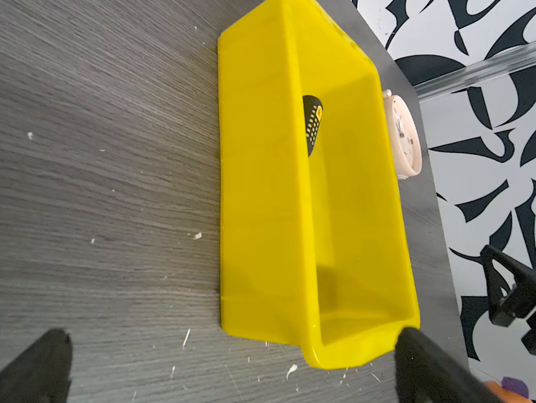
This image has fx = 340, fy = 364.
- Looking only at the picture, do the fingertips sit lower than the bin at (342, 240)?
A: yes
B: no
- A
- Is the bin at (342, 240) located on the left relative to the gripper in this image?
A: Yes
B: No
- B
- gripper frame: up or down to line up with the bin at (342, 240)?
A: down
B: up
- A
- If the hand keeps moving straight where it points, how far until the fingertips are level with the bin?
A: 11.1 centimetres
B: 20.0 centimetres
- B
